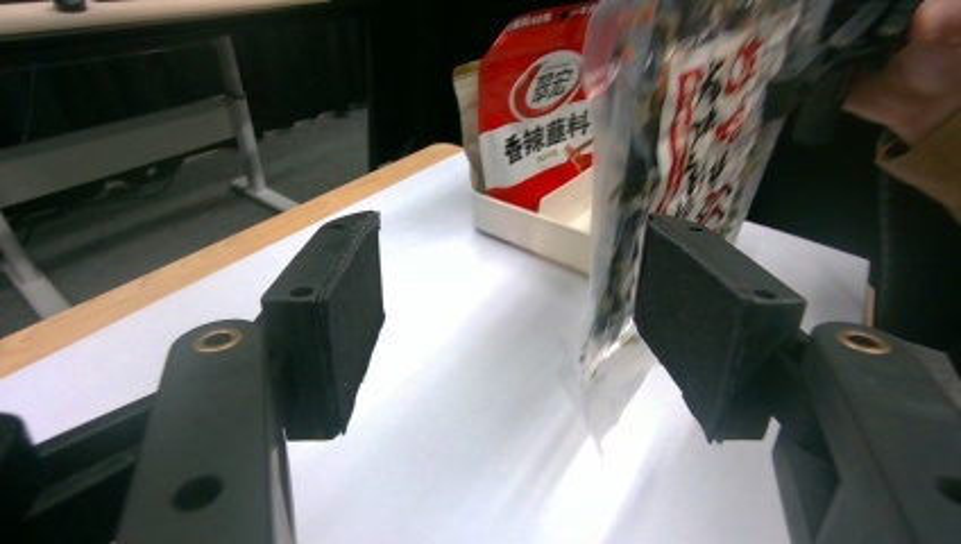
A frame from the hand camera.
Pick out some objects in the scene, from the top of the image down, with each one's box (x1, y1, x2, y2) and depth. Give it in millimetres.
red seasoning packet: [478, 2, 596, 211], 467 mm
white shallow box: [471, 170, 592, 274], 458 mm

